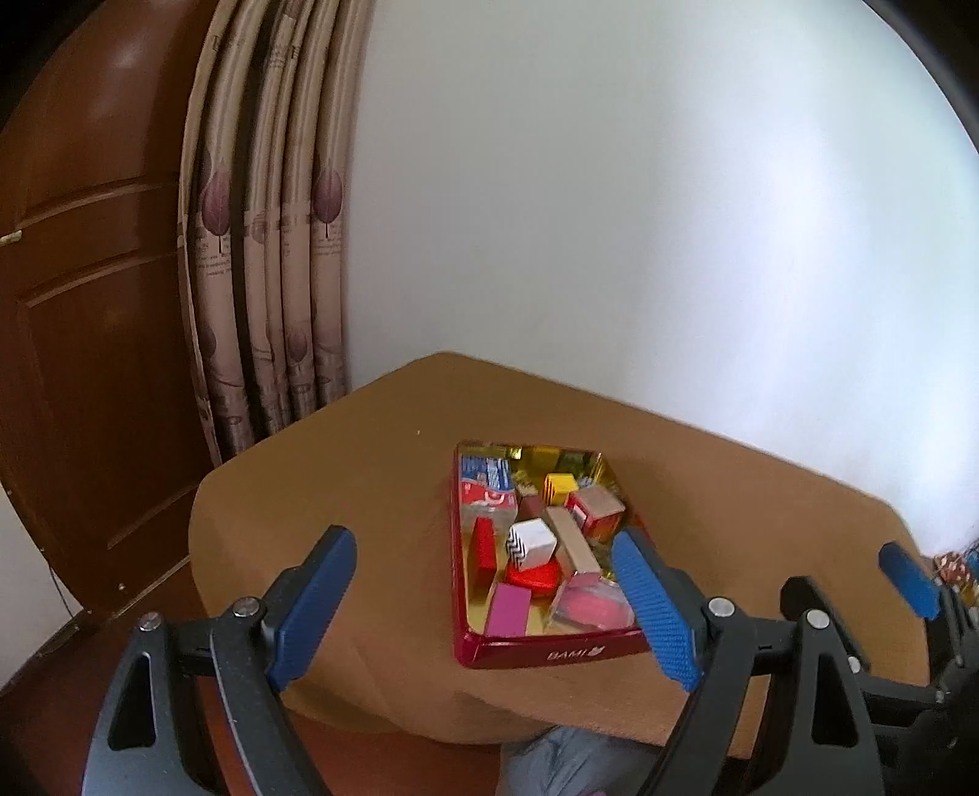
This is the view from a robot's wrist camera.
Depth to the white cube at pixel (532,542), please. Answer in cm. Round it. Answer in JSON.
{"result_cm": 31}

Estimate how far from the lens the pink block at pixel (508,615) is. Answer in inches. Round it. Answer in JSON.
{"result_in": 11}

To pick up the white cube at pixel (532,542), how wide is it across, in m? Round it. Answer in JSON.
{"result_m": 0.04}

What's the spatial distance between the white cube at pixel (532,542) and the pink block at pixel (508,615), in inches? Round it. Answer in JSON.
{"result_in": 3}

